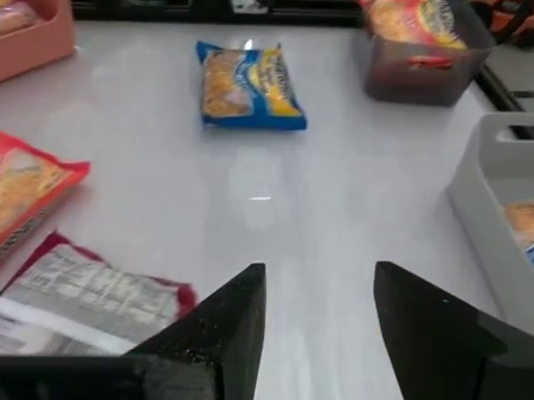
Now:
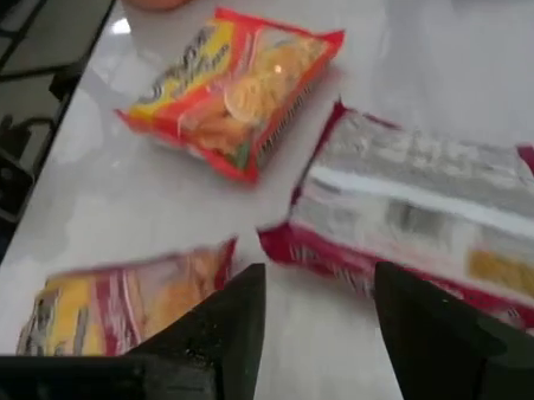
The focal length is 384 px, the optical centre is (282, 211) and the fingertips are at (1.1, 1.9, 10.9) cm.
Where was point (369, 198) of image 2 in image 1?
[37, 329]
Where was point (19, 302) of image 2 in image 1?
out of view
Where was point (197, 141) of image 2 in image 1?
out of view
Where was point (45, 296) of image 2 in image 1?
out of view
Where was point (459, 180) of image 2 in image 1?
[113, 315]
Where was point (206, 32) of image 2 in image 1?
out of view
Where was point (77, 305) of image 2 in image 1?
out of view
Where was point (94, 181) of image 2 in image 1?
out of view
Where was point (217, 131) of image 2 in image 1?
out of view
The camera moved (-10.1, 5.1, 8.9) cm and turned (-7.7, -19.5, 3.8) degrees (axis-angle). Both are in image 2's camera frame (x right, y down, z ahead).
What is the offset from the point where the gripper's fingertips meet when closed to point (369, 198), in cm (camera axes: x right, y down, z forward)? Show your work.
Match in image 1: (37, 329)
Lens distortion: small
Without the rotation = (37, 329) rotated by (7.7, 19.5, -3.8) degrees = (203, 272)
Shift in x = 203 - 369 = -166 px
Pixels from centre = 203 - 282 = -79 px
Depth = (focal length · move right - pixels from centre · move ahead) / shift = (384 · (-10.1) - (-79) · 8.9) / (-166) = (-3878.4 - (-703.1)) / (-166) = -3175.3 / (-166) = 19.1 cm
Right of the camera = (x - centre x) · depth / focal length = (369 - 282) · 19.1 / 384 = 4.3 cm
Down from the camera = (y - centre y) · depth / focal length = (198 - 211) · 19.1 / 384 = -0.6 cm
Offset = (right, down, depth) - fingertips = (4.3, -0.6, 19.1) - (1.1, 1.9, 10.9) = (3.2, -2.5, 8.2) cm
Would the fingertips close on that exact spot? no
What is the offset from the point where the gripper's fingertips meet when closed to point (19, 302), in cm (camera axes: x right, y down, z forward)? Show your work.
Match in image 1: out of view, so can't triangulate
Estimated depth ≈ 24.2 cm
Right of the camera ≈ -16.8 cm
Down from the camera ≈ 5.8 cm
Offset = (right, down, depth) - fingertips = (-16.8, 5.8, 24.2) - (1.1, 1.9, 10.9) = (-17.9, 3.9, 13.3) cm
Would the fingertips close on that exact spot? no
